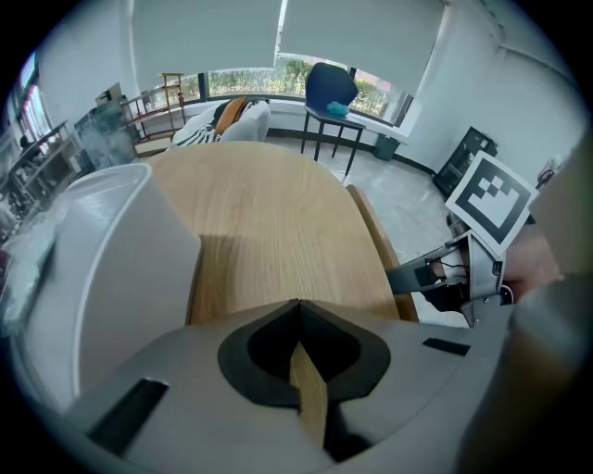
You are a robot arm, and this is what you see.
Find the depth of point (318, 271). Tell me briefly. Roughly 13.1 cm.
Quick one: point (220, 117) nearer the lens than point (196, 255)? No
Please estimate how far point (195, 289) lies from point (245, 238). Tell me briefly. ~6.8 cm
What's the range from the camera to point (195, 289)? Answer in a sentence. The camera is 10.4 cm from point (195, 289).
